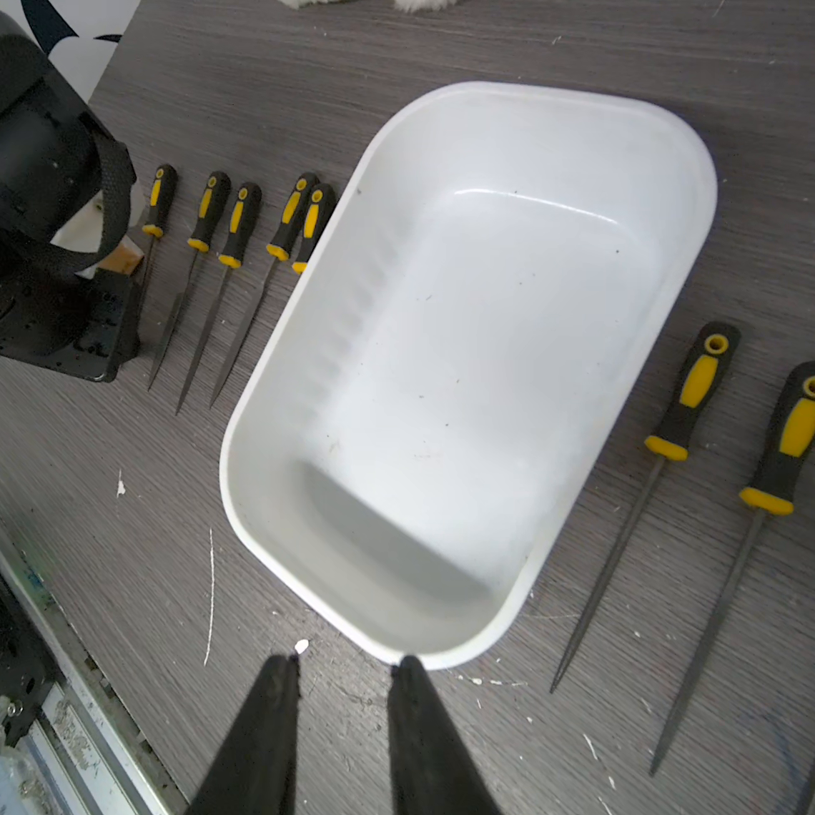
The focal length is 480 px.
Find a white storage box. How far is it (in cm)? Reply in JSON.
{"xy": [473, 317], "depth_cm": 27.5}
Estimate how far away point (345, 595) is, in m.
0.231
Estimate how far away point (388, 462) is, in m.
0.280
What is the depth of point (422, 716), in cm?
7.2
